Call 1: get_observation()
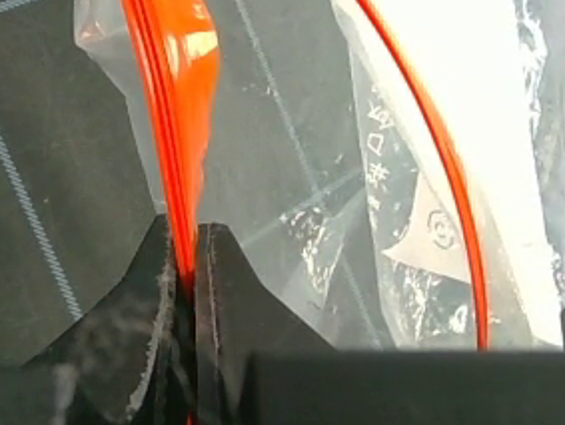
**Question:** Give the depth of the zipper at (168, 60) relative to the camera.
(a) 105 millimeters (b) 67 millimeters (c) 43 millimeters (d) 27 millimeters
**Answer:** (a)

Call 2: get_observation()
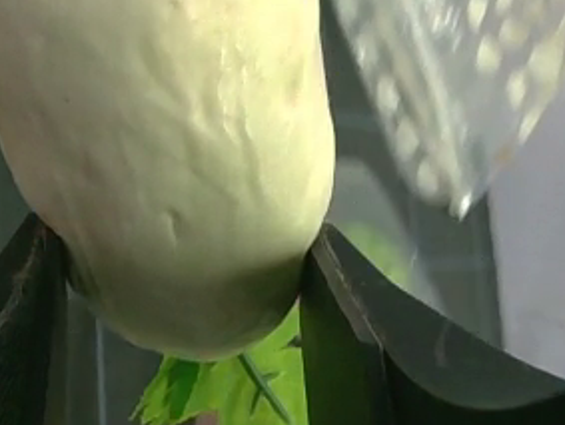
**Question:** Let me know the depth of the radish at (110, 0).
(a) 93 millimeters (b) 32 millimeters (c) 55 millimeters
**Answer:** (a)

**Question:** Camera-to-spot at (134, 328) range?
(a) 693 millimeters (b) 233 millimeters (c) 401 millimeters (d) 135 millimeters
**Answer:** (d)

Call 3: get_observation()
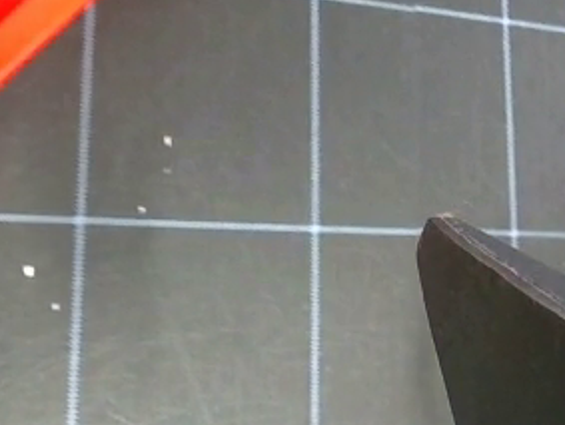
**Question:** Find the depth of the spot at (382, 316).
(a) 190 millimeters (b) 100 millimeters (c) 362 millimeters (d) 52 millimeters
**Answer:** (c)

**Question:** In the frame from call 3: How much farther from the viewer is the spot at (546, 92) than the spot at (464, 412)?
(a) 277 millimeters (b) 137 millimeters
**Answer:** (a)

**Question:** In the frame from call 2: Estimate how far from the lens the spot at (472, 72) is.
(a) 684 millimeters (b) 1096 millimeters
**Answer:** (a)

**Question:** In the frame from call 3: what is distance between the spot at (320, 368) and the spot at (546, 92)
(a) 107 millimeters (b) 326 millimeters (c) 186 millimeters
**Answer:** (c)

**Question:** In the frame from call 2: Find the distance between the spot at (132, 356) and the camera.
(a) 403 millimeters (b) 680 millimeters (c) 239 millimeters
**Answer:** (a)

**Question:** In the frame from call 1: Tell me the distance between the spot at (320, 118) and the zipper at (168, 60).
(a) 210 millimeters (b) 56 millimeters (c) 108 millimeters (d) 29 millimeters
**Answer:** (a)

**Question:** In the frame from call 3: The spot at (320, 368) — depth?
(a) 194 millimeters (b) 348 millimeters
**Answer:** (b)

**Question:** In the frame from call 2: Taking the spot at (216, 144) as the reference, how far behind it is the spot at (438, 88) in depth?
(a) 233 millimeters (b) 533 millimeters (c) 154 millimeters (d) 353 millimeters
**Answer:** (b)

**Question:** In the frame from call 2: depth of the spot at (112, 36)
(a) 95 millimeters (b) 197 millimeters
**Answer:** (a)

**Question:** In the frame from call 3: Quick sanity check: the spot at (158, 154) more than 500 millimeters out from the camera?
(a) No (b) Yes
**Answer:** (a)

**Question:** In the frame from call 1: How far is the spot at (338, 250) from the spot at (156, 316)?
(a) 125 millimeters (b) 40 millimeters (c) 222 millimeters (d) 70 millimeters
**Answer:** (c)

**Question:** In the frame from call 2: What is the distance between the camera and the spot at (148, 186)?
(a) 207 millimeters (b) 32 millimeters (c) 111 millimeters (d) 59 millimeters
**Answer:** (c)

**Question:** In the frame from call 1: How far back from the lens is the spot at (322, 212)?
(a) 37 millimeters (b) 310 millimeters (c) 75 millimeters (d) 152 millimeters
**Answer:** (b)

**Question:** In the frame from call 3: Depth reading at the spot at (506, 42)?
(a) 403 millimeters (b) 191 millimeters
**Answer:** (a)

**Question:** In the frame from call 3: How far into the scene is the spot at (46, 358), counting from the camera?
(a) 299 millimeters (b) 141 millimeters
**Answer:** (a)

